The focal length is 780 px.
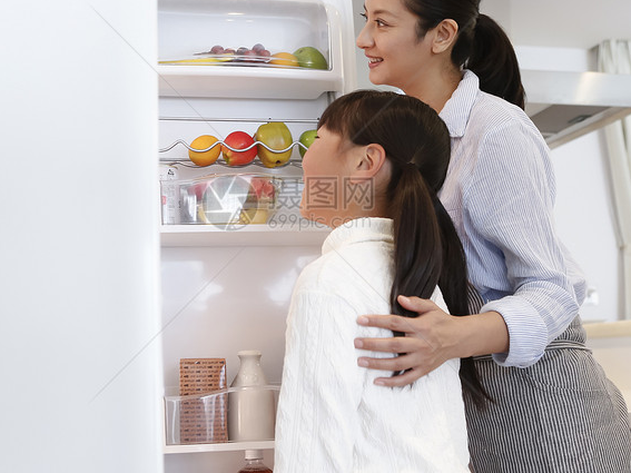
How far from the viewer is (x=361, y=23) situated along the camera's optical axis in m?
3.20

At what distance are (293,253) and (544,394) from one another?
0.70 m

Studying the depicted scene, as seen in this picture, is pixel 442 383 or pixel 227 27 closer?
pixel 442 383

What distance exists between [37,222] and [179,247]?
4.11 ft

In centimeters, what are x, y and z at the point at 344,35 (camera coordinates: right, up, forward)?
(5, 38, 147)

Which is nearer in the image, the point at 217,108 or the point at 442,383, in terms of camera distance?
the point at 442,383

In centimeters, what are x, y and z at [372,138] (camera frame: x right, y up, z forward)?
(6, 11, 89)

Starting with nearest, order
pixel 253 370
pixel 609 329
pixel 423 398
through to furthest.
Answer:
pixel 423 398 < pixel 253 370 < pixel 609 329

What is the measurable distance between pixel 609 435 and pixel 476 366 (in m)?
0.17

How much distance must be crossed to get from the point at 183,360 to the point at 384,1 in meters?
0.67

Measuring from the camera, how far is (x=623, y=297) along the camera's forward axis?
3519mm

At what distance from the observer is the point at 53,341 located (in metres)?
0.23

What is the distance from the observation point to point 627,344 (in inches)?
91.6

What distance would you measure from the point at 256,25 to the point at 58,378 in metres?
1.41

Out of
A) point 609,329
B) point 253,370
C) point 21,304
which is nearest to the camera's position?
point 21,304

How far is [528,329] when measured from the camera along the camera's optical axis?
2.66 feet

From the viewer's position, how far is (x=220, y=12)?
60.3 inches

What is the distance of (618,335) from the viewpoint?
2345 mm

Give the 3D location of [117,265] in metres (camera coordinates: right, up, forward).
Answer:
(-0.06, -0.01, 0.23)

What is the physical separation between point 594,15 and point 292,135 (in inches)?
89.4

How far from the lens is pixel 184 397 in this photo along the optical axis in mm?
1295

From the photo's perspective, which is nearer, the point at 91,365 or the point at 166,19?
the point at 91,365

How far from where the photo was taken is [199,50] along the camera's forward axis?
5.06 ft
